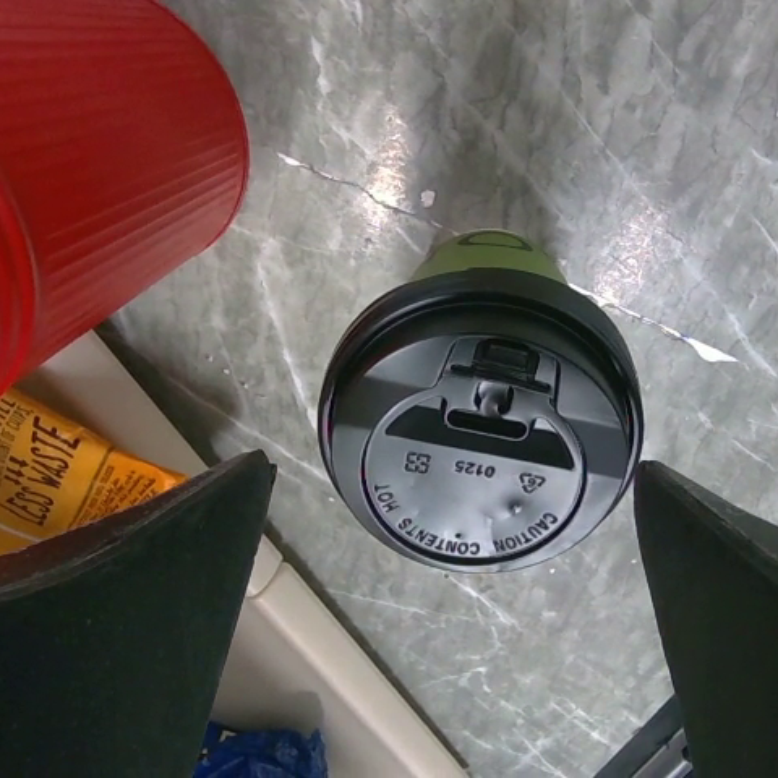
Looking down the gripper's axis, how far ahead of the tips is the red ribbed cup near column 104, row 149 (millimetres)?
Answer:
71 mm.
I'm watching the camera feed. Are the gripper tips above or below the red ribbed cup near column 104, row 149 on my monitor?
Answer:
In the picture, the gripper tips are below the red ribbed cup near column 104, row 149.
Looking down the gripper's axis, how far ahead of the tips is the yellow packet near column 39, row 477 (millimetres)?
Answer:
52 mm.
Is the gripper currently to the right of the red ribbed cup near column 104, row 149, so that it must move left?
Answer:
Yes.
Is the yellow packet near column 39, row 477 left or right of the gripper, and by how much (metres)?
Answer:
0.171 m left, approximately.
